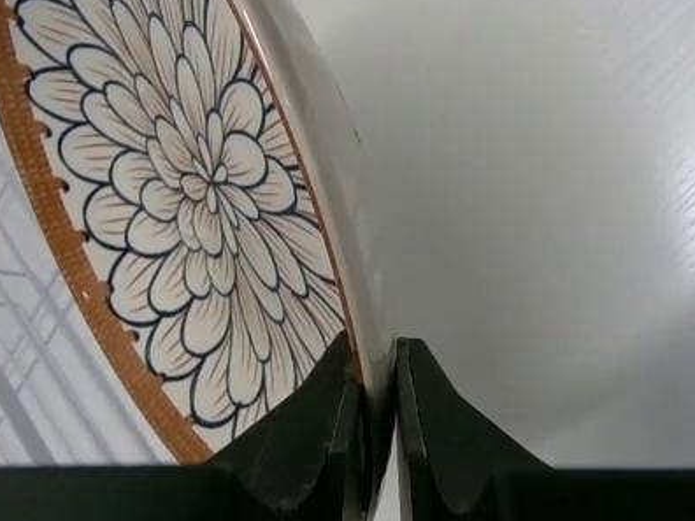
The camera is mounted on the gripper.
Comparing point [399, 128] with point [141, 183], the nearer to the camera is point [141, 183].
Between point [225, 432] and point [692, 128], the one lying at greater depth is point [692, 128].
Weighing point [348, 49] against point [193, 241] for camera distance, the nearer is point [193, 241].
The picture puts point [202, 279] at a depth of 22.5 cm.
A string stretched from point [202, 279] to point [225, 432] would measure 4.9 cm.
The vector from point [141, 183] to point [193, 241] has a length of 2.9 cm.
